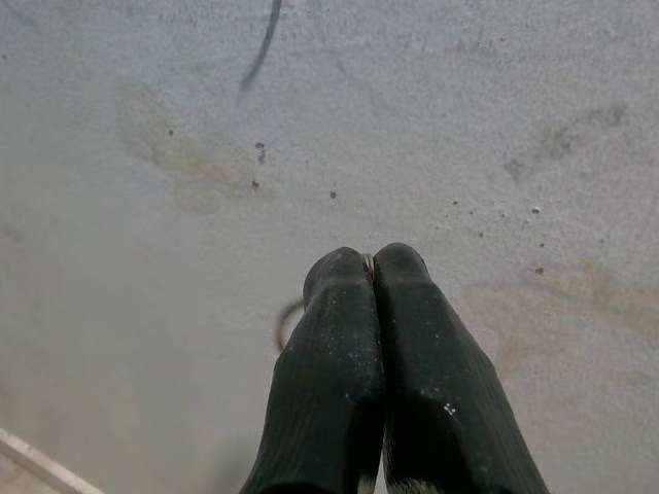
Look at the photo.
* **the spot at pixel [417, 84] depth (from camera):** 0.19 meters
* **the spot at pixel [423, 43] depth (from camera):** 0.18 meters
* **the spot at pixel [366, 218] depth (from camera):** 0.24 meters
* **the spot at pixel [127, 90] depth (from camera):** 0.27 meters
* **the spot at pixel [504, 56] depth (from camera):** 0.17 meters
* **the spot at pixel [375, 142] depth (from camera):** 0.21 meters
